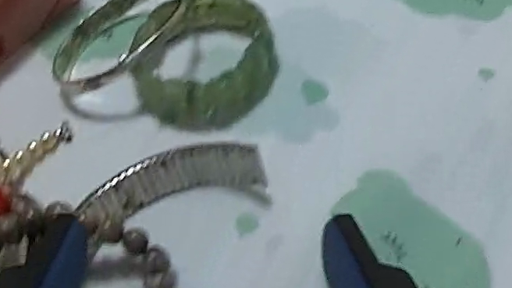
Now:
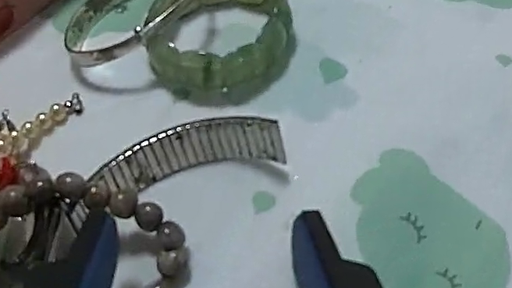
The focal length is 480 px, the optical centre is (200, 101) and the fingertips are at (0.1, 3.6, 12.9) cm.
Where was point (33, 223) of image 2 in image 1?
[26, 250]
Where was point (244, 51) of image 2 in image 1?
[226, 77]
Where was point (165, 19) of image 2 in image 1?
[150, 45]
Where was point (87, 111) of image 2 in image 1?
[77, 138]
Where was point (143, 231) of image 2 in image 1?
[129, 256]
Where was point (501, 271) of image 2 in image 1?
[482, 285]
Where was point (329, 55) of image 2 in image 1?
[312, 76]
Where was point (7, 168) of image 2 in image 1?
[0, 198]
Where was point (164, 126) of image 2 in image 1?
[149, 153]
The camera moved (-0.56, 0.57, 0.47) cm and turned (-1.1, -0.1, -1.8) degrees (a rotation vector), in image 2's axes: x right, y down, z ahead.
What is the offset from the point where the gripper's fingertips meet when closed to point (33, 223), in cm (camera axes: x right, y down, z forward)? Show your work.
Same point in image 1: (26, 250)
Lens distortion: too large to triangulate
Depth by eye ≈ 12.7 cm
Right of the camera ≈ -4.7 cm
Down from the camera ≈ 3.4 cm
From the fingertips = (right, down, depth) − fingertips = (-4.7, 3.4, 12.7) − (0.1, 3.6, 12.9) = (-4.8, -0.2, -0.2) cm
Between the fingers? maybe
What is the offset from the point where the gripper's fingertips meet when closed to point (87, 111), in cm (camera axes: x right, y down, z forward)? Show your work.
Same point in image 1: (77, 138)
Lens distortion: small
Without the rotation = (77, 138) rotated by (1.1, 0.1, 1.8) degrees = (77, 125)
Disparity in y = 125 − 111 = 14 px
Pixels from centre = 125 − 101 = 24 px
Depth = (focal length × move down − pixels from centre × move ahead) ÷ disparity = (480 × 0.57 − 24 × 0.47) ÷ 14 = (273.6 − 11.28) ÷ 14 = 262.32 ÷ 14 = 18.7 cm
Right of the camera = (x − centre x) × depth ÷ focal length = (87 − 200) × 18.7 ÷ 480 = -4.4 cm
Down from the camera = (y − centre y) × depth ÷ focal length = (111 − 101) × 18.7 ÷ 480 = 0.4 cm
From the fingertips = (right, down, depth) − fingertips = (-4.4, 0.4, 18.7) − (0.1, 3.6, 12.9) = (-4.5, -3.2, 5.8) cm
Between the fingers? no
